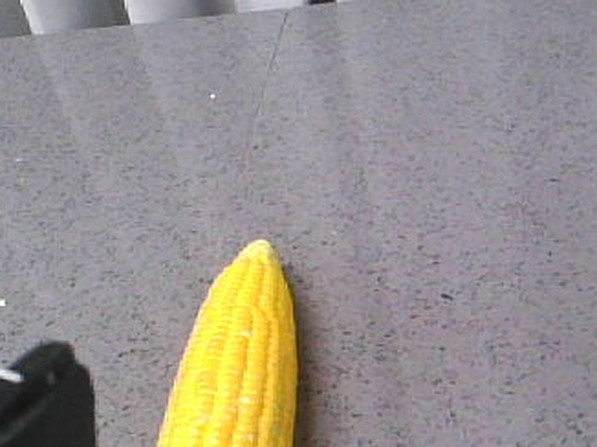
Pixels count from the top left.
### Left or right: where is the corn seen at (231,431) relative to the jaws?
Left.

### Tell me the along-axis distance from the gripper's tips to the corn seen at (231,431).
Roughly 16.4 centimetres.

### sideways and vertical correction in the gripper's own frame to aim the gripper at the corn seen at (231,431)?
5.0 centimetres to the left; 13.2 centimetres down.

